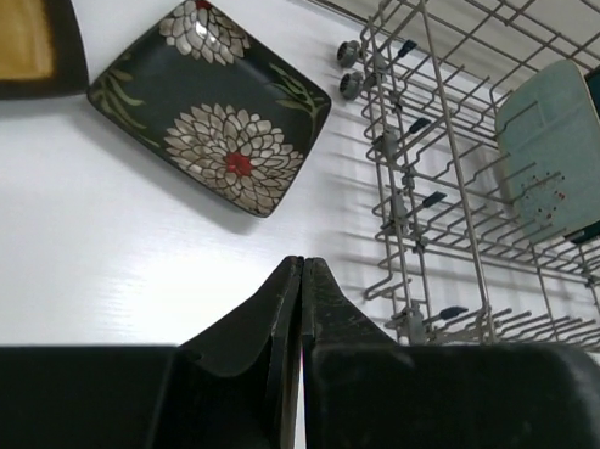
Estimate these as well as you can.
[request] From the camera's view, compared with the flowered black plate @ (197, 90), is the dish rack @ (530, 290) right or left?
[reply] right
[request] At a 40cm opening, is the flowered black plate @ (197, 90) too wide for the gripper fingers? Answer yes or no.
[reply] No
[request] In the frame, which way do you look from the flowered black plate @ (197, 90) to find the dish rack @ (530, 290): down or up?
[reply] down
